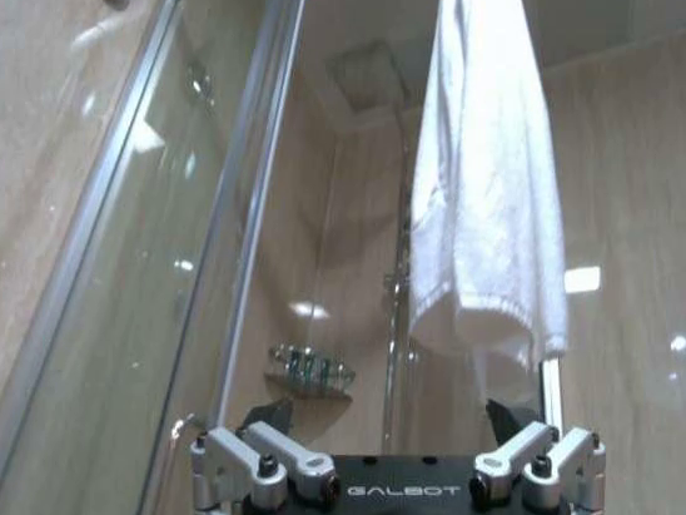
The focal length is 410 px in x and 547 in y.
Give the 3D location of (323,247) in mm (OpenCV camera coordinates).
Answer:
(-80, -31, 1705)

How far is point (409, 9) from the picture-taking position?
142.9 cm

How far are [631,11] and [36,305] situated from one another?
1760 mm

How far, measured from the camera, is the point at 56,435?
0.71 meters

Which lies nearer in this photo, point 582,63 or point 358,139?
point 582,63

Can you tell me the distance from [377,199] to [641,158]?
91.3cm

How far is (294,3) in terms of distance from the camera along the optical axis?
881mm

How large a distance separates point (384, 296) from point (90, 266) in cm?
91.7

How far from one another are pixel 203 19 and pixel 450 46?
724 mm

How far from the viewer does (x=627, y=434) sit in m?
0.98

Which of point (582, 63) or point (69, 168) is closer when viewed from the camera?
point (69, 168)

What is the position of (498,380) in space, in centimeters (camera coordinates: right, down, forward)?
(22.0, 13.0, 55.8)

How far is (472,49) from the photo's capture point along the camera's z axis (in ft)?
2.27

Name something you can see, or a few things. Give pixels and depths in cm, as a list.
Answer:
- white towel [486, 183]: 56.9 cm

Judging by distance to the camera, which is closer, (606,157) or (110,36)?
(110,36)

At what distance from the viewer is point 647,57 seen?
4.396 ft

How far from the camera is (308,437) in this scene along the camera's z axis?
1.44 meters

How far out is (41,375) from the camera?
2.506 ft
